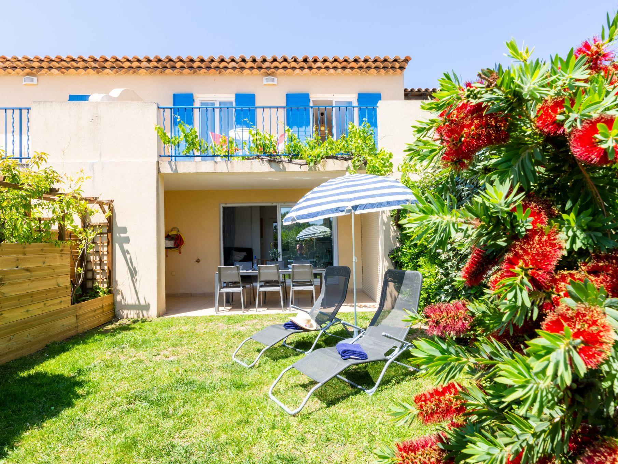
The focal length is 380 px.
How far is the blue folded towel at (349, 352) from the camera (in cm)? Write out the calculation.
Edges: (337, 351), (364, 351)
True size ≈ 27.9 cm
Size in the image = 364 − 337 = 27 px
Distance from the camera = focal length × true size ÷ size in the image = 380 × 27.9 ÷ 27 = 392.7 cm
